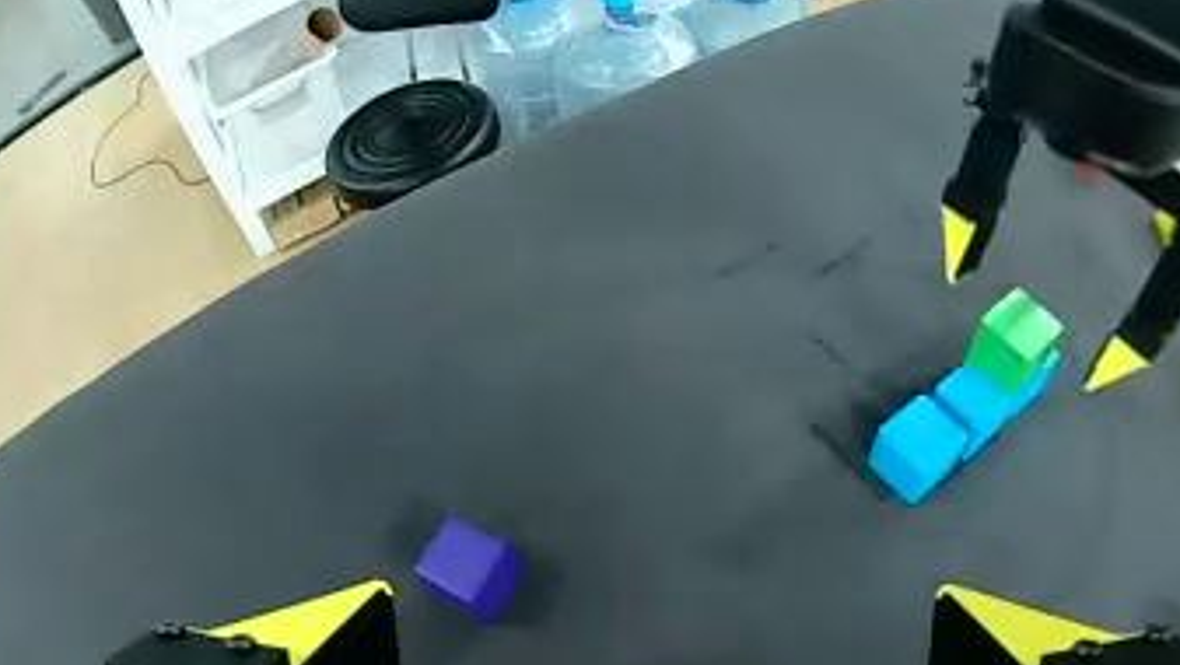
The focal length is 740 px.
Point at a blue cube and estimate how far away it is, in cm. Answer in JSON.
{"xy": [919, 449], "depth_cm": 29.6}
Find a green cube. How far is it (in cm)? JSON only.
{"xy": [1020, 330], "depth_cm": 29.2}
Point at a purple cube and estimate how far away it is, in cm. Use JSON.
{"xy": [467, 565], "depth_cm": 27.9}
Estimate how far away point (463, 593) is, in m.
0.27
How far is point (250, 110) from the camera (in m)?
1.28
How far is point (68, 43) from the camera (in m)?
2.34
